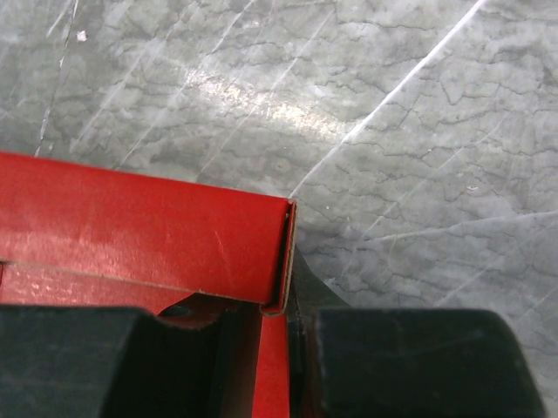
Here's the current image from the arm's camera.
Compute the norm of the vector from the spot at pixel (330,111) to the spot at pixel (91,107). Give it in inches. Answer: It's about 5.0 in.
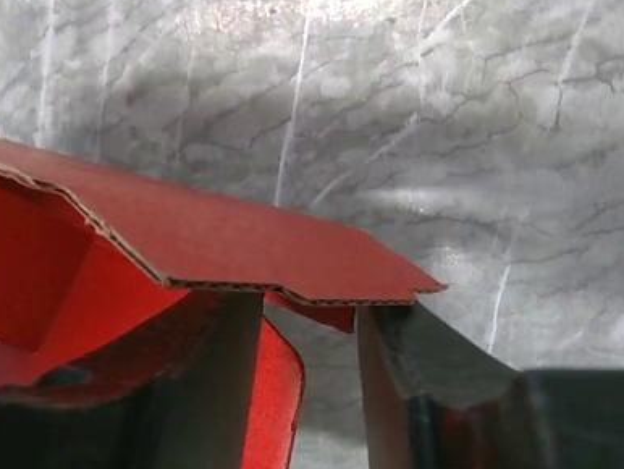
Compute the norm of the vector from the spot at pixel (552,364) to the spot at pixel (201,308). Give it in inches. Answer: It's about 4.7 in.
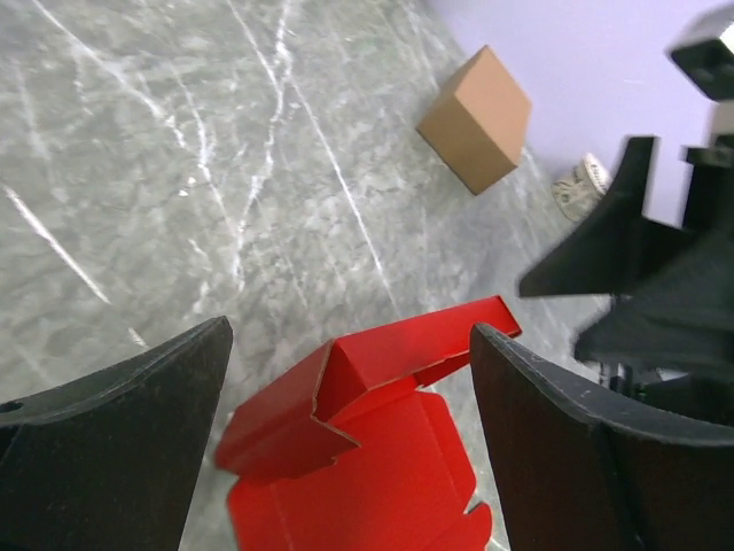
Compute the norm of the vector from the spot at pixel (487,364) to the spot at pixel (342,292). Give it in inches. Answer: It's about 6.6 in.
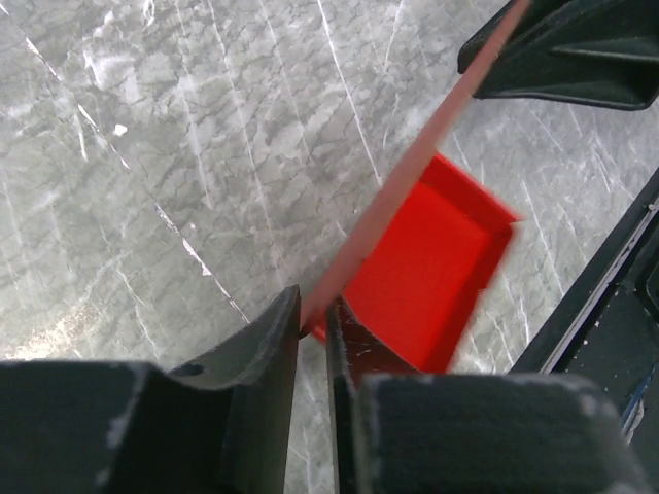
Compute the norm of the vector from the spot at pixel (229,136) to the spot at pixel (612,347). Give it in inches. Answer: It's about 12.5 in.
